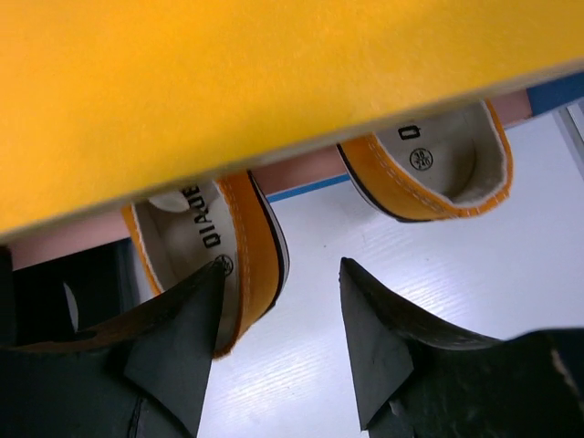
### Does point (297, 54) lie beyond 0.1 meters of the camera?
No

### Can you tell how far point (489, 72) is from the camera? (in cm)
7.0 centimeters

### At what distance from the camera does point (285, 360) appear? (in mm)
351 millimeters

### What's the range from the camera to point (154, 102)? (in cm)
7.6 centimeters

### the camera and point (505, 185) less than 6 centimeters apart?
No

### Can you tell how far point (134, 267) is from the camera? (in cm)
35.9 centimeters

